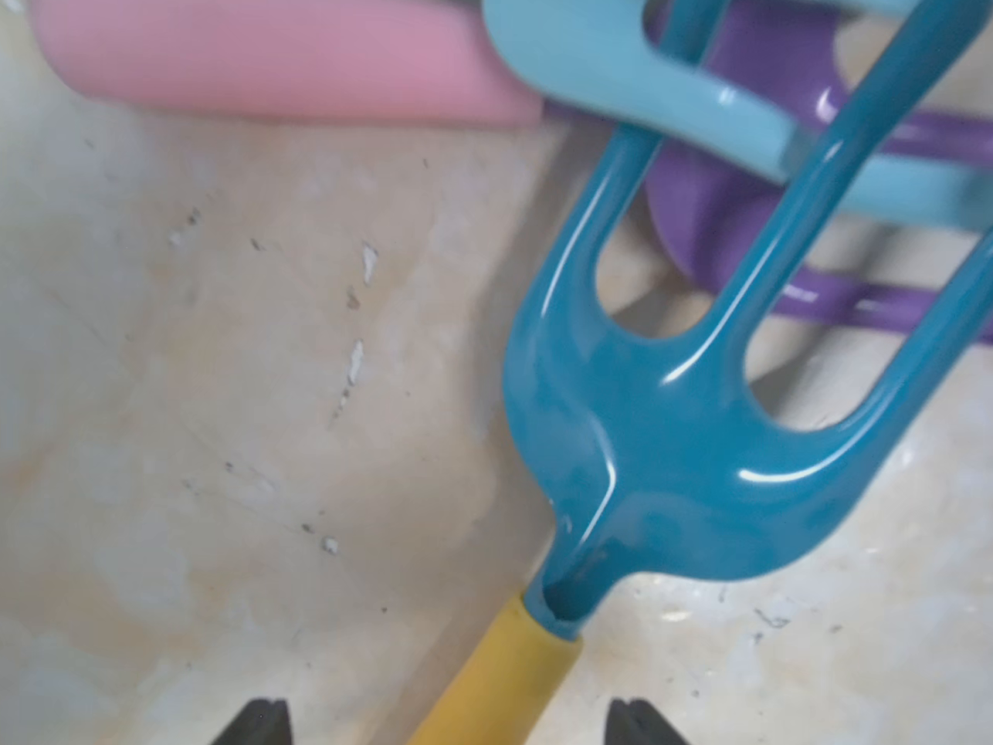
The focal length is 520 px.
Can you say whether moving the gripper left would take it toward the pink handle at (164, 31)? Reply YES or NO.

YES.

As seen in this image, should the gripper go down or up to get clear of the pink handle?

down

